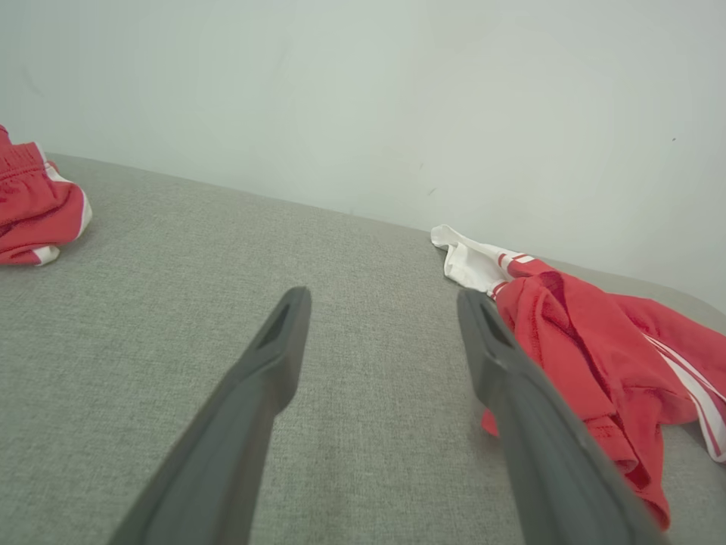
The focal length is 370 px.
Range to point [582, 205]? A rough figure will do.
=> 670 mm.
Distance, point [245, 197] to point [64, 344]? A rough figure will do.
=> 241 mm.
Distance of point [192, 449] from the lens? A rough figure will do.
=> 62 mm.
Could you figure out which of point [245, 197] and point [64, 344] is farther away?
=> Point [245, 197].
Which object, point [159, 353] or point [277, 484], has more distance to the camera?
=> Point [159, 353].
